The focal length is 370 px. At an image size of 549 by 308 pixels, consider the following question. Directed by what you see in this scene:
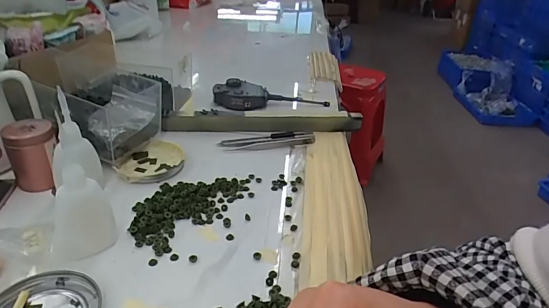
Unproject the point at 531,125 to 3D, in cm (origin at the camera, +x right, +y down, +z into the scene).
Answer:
(163.8, -18.4, 238.4)

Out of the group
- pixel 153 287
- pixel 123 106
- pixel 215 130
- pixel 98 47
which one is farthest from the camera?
pixel 98 47

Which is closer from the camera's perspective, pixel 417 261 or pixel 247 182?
pixel 417 261

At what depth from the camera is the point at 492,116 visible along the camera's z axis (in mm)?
2497

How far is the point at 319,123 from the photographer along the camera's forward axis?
0.536m

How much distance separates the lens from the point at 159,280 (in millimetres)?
304

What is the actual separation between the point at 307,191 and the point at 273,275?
0.114 meters

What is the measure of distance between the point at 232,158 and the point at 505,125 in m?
2.532

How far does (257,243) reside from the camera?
346mm

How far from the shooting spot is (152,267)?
316 mm

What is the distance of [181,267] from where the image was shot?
317 millimetres

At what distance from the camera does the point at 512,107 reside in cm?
251.1

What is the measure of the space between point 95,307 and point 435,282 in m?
0.236

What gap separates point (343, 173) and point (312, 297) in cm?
27.7

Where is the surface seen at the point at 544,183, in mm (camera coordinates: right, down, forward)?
(1253, 138, 1740)

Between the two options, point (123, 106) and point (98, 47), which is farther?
point (98, 47)

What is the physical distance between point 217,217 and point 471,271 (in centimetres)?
22.6

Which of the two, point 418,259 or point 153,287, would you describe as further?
point 153,287

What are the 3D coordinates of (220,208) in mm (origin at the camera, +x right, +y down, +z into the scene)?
(-56, 56, 384)

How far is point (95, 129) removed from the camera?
420 mm

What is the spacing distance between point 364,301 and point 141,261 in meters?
0.216

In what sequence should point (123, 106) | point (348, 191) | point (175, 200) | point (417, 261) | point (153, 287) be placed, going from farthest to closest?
point (123, 106) → point (348, 191) → point (175, 200) → point (153, 287) → point (417, 261)

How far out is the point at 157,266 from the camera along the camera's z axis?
317mm
